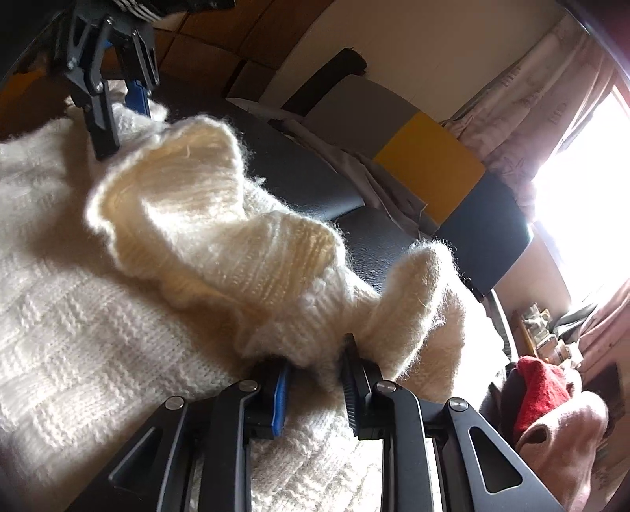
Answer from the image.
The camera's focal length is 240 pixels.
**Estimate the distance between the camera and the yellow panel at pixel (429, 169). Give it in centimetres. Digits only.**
80.8

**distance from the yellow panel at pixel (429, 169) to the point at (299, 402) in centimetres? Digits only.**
96.7

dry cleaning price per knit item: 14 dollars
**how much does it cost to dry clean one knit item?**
14 dollars

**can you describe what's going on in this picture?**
black gripper jaws are at a bunched-up knitted garment in a room with a bright window, with another black gripper at the top left.

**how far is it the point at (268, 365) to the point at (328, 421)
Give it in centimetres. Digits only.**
4.3

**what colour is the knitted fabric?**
it's a creamy white.

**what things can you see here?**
i can see a knitted garment, black grippers, a cushion with colour blocks, curtains, a bright window and some red and pink fabric.

